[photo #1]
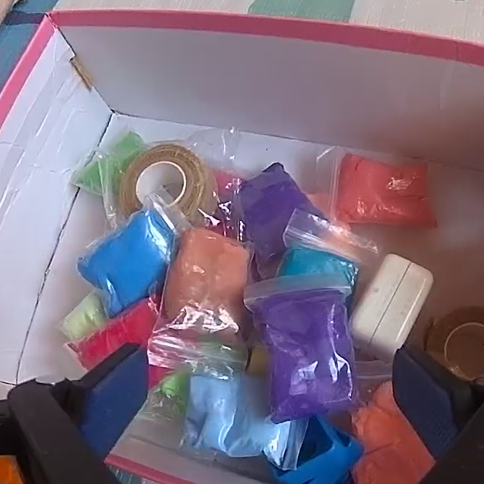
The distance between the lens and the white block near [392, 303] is 242 millimetres.
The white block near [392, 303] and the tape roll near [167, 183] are 134 millimetres apart.
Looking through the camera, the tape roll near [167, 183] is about 287 millimetres away.
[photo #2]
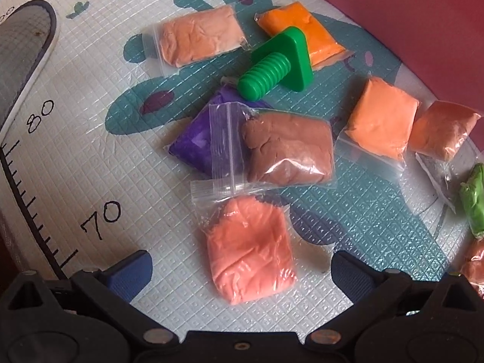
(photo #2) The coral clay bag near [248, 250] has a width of 44 millimetres.
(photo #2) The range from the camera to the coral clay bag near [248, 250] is 142 millimetres.
